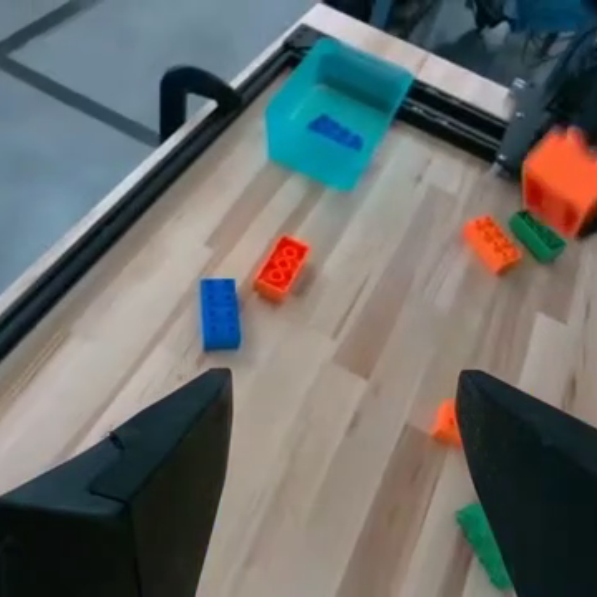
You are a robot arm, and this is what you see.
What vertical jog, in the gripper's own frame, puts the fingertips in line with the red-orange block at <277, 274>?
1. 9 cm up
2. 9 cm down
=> 2. 9 cm down
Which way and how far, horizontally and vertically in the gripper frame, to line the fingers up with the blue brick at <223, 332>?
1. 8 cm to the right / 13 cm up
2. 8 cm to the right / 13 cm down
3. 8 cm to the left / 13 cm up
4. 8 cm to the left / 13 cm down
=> 4. 8 cm to the left / 13 cm down
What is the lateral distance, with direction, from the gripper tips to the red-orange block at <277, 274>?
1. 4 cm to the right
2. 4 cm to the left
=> 2. 4 cm to the left
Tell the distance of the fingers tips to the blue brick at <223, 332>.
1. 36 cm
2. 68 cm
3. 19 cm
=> 1. 36 cm
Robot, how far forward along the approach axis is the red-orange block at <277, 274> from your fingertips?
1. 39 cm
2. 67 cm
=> 1. 39 cm
